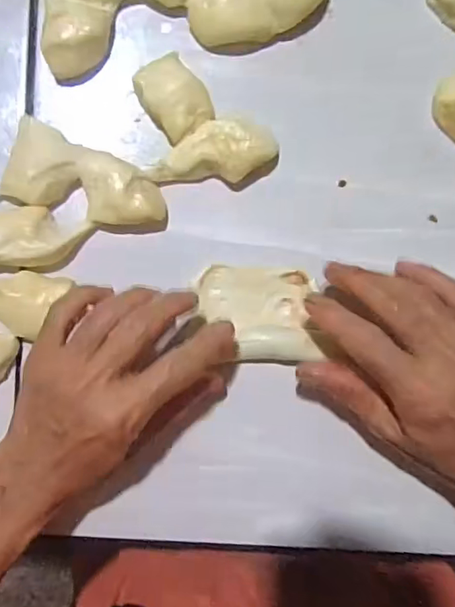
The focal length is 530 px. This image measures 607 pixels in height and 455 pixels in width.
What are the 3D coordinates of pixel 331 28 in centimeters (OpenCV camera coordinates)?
(9.0, -24.2, 47.1)

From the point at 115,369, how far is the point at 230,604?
211 mm

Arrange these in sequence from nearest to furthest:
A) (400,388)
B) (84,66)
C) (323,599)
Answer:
(400,388)
(84,66)
(323,599)

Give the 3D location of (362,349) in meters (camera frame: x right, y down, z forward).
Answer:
(0.071, 0.024, 0.294)

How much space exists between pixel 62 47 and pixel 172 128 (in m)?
0.085

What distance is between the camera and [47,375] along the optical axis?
276mm

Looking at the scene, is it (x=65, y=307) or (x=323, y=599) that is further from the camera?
(x=323, y=599)

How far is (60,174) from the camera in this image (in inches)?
12.58

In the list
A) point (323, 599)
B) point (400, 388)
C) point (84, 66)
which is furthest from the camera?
point (323, 599)

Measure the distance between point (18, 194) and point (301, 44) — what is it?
29.8 cm

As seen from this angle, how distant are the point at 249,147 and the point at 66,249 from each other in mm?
133

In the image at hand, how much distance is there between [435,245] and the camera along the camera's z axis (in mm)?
466

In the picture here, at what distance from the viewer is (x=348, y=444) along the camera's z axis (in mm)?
402

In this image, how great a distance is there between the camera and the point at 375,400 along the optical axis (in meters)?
0.315

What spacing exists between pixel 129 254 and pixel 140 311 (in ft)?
0.846

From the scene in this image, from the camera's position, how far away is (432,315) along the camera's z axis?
0.983 ft

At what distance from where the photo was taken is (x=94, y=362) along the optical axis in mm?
271

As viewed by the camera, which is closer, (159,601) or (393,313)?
(393,313)

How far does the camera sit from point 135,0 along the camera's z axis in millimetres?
335

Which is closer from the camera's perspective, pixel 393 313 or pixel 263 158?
pixel 393 313

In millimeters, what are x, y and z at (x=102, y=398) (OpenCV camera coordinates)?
(-65, 49, 268)

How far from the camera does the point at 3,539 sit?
0.914ft

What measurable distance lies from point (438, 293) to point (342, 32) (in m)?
0.281
